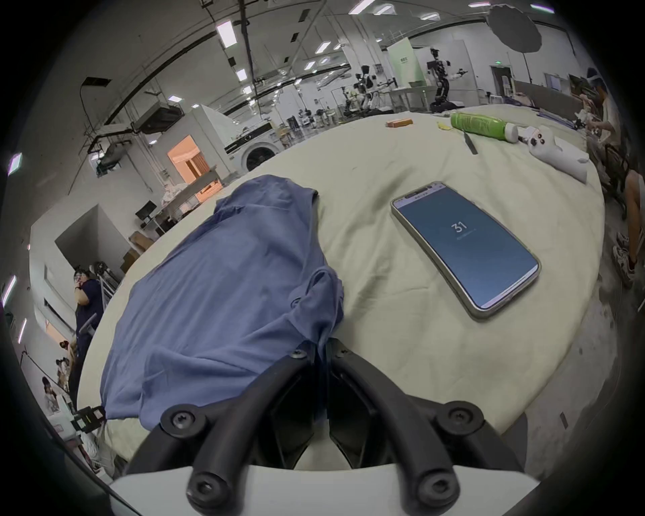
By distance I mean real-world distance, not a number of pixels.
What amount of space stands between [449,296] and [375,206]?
0.14 meters

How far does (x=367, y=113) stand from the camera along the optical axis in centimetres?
381.5

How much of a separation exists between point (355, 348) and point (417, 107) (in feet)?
21.54

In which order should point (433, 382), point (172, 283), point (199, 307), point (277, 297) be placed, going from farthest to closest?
point (172, 283)
point (199, 307)
point (277, 297)
point (433, 382)

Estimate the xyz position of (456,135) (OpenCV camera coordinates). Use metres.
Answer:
(0.293, -0.269, 0.292)

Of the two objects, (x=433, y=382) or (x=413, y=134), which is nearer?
(x=433, y=382)

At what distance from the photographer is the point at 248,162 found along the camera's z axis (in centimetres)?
187.3

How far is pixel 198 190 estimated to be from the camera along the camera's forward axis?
1.83 meters

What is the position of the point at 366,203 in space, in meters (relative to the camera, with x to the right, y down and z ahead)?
(0.054, -0.067, 0.225)

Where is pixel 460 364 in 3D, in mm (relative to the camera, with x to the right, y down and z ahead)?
(83, 64, 83)

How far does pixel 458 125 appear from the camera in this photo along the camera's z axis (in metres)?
0.31

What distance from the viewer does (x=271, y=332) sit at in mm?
112

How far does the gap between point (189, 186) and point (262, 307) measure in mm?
2242

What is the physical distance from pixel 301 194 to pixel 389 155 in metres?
0.19

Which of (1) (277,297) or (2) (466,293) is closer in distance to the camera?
(2) (466,293)

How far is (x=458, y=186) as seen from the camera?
17.6 cm

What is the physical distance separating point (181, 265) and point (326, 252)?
36.0 cm

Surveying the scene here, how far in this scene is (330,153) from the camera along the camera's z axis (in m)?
0.49

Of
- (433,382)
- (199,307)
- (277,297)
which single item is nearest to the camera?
(433,382)

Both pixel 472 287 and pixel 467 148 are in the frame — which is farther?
pixel 467 148

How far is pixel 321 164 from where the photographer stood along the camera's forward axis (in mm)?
430

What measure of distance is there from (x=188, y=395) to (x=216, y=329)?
0.297 ft

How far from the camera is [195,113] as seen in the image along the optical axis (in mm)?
4225
